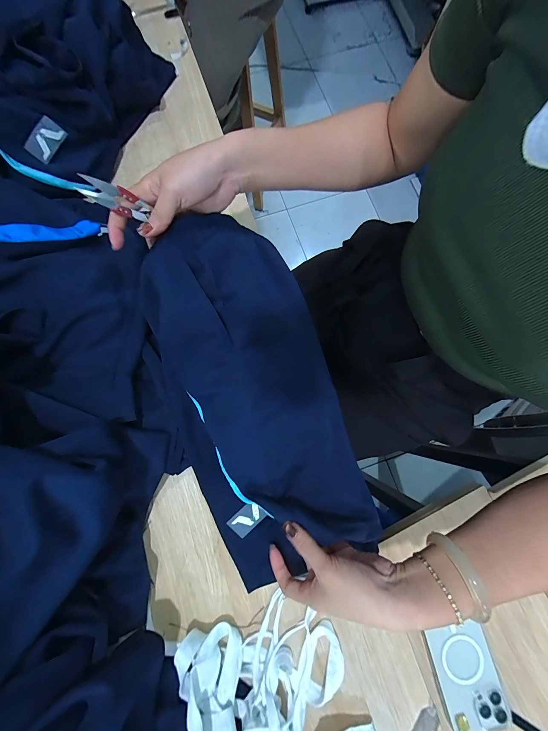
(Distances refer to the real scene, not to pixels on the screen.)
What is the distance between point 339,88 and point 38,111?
1652mm

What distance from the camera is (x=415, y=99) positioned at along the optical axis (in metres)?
0.273

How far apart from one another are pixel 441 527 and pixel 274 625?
0.261 meters

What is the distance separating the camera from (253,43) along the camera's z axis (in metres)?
0.696

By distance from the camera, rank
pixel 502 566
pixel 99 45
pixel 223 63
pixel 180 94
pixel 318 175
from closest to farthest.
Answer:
1. pixel 502 566
2. pixel 318 175
3. pixel 99 45
4. pixel 180 94
5. pixel 223 63

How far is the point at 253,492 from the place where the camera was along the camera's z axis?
344 mm

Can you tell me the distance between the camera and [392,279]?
1.149 ft

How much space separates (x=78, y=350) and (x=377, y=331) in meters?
0.342

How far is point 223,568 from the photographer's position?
352 millimetres

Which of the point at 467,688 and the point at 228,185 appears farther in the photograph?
the point at 467,688

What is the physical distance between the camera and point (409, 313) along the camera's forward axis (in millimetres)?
347

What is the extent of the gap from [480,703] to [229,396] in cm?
50.4

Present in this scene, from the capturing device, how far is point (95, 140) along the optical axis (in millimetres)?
412

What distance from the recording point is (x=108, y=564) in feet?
0.978

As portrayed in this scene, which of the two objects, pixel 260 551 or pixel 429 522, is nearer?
pixel 260 551

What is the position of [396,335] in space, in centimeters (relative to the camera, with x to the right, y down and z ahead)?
(15.4, -3.8, 35.2)

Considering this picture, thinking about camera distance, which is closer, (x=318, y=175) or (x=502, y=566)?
(x=502, y=566)

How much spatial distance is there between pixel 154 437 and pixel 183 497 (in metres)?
0.106

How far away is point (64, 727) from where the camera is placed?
21.8 cm

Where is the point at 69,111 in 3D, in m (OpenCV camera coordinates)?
(-0.277, -0.344, 0.380)

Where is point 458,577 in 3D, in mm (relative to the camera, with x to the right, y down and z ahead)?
(162, 186, 246)

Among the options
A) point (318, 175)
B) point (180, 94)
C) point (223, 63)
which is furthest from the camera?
point (223, 63)

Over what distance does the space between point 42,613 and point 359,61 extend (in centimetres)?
220.7
